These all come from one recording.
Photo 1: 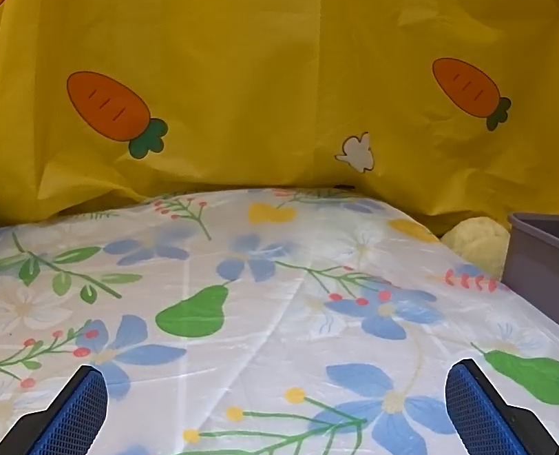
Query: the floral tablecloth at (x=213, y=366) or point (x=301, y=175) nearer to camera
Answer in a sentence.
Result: The floral tablecloth at (x=213, y=366) is in front.
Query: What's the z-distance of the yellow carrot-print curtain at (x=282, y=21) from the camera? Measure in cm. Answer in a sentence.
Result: The depth is 46.5 cm.
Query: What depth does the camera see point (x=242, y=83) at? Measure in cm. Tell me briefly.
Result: 51.2 cm from the camera.
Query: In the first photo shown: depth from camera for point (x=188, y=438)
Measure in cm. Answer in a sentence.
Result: The depth is 22.2 cm.
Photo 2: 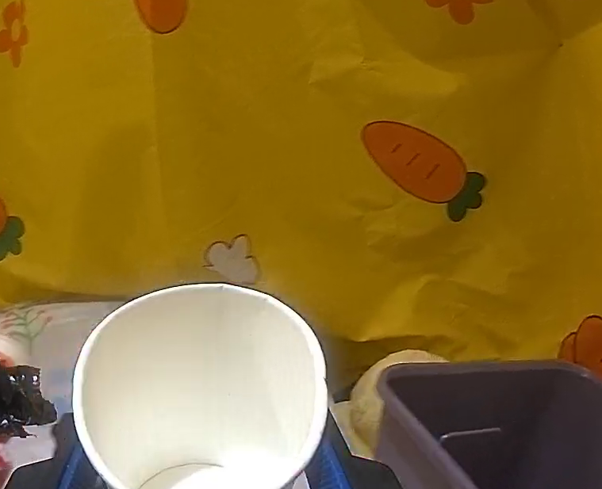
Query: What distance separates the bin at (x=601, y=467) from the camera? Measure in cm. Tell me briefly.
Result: About 33.5 cm.
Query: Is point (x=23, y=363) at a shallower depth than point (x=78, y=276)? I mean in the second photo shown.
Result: yes
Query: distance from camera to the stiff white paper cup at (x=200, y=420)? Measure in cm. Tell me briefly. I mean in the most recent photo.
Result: Depth: 13.8 cm.
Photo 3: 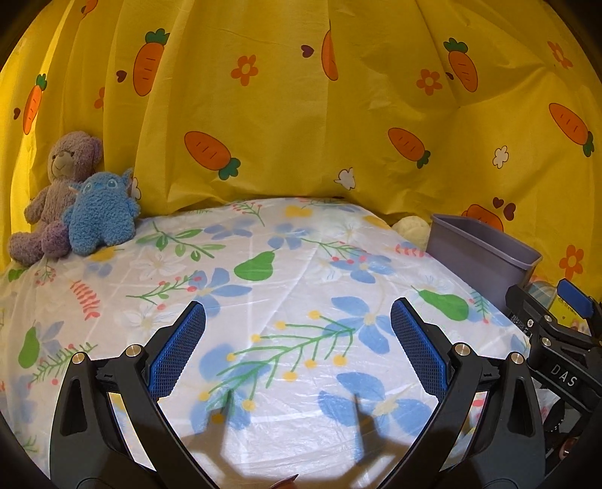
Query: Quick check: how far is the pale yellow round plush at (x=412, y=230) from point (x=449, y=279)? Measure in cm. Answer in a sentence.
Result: They're about 23.6 cm apart.
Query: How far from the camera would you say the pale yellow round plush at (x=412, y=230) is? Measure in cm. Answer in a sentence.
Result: It's about 53.4 cm away.
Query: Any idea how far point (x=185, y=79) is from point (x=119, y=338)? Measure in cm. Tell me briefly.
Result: ~52.6 cm
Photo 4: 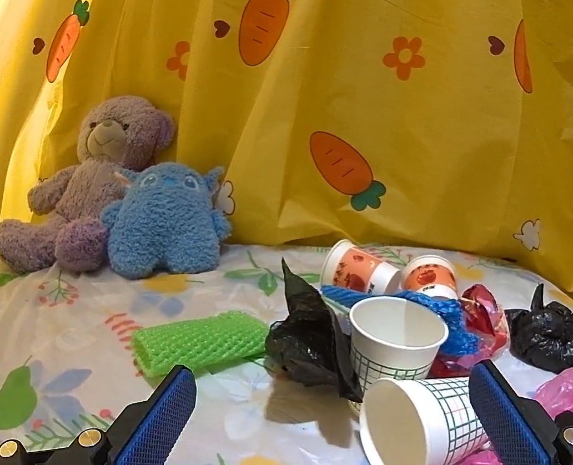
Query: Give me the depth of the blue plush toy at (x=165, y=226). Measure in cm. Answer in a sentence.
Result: It's 45.5 cm away.
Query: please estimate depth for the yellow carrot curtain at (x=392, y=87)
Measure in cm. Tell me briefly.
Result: Roughly 52.7 cm.
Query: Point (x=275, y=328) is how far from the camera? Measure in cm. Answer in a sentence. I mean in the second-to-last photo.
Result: It's roughly 23.5 cm from the lens.
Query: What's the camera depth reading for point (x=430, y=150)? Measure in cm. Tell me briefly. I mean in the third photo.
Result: Depth: 59.5 cm.
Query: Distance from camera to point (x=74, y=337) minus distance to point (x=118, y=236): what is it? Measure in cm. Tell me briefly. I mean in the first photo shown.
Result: Estimated -17.7 cm.
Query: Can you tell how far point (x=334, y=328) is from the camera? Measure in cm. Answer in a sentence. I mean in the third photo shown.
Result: The camera is 24.1 cm from point (x=334, y=328).
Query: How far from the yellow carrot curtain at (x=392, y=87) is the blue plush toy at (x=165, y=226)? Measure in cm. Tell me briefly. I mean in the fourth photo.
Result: roughly 42.8 cm
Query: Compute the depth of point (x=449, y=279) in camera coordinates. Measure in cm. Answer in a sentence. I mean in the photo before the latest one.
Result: That's 31.9 cm.
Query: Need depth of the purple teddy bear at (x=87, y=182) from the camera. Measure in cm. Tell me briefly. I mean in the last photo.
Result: Around 52.9 cm.
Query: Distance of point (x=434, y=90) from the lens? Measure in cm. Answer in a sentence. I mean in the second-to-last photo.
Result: The depth is 47.7 cm.
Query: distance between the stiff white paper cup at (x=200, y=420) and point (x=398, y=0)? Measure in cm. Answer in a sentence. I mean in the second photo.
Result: They're about 52.4 cm apart.
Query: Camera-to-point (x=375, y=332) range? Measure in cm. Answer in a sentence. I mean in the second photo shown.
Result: It's 59.7 cm away.
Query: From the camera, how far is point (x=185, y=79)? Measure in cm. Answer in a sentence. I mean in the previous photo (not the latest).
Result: The depth is 38.6 cm.
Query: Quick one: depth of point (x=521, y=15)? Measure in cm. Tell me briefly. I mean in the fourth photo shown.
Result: Approximately 35.4 cm.
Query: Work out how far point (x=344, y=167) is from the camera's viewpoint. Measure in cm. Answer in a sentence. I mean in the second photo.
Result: Point (x=344, y=167) sits about 57.5 cm away.
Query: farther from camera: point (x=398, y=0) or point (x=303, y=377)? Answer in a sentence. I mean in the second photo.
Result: My answer is point (x=398, y=0).
